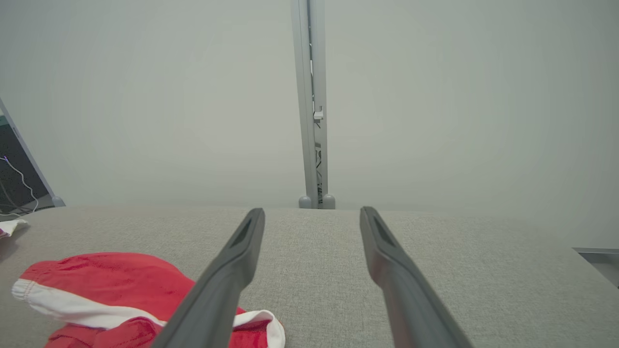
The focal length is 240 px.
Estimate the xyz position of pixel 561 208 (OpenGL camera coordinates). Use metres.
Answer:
(0.715, -0.043, -0.644)

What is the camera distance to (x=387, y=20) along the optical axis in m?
0.514

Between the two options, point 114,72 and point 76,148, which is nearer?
point 114,72

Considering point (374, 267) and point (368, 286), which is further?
point (368, 286)

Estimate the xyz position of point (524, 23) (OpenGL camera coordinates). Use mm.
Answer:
(457, 360, -474)

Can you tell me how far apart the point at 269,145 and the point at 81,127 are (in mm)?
600

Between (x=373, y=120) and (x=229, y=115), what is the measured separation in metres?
0.384

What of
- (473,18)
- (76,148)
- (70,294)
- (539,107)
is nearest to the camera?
(70,294)

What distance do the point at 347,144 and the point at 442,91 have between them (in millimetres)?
258

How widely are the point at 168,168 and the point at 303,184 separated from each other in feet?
1.415

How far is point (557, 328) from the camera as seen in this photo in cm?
21.1

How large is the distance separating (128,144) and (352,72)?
69.3 cm

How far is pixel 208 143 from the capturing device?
0.695m

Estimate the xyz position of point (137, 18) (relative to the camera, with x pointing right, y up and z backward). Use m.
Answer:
(-0.421, 0.431, -0.563)

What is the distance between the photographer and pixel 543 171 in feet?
1.992

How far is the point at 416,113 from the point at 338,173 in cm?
25.6

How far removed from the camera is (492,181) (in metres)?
0.642

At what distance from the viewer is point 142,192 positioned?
0.804 metres

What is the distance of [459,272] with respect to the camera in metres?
0.277

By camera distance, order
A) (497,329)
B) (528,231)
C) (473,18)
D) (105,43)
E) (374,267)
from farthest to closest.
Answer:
(105,43) > (473,18) > (528,231) > (497,329) > (374,267)

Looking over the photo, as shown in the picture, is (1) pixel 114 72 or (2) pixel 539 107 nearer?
(2) pixel 539 107

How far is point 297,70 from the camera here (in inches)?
22.86

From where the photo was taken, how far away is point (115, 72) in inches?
24.77
